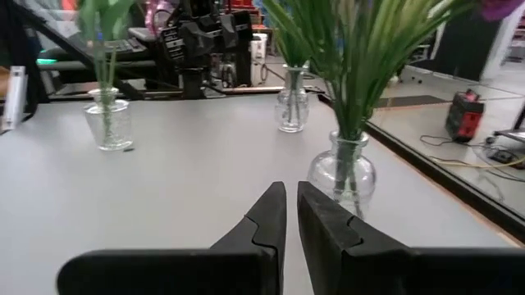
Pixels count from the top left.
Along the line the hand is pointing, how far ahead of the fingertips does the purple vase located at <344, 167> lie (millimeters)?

132 millimeters

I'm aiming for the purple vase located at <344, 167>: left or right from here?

Right

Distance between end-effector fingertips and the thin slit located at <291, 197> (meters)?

0.021 meters

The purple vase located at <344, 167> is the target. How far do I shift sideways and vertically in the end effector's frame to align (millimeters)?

64 millimeters to the right, 49 millimeters down

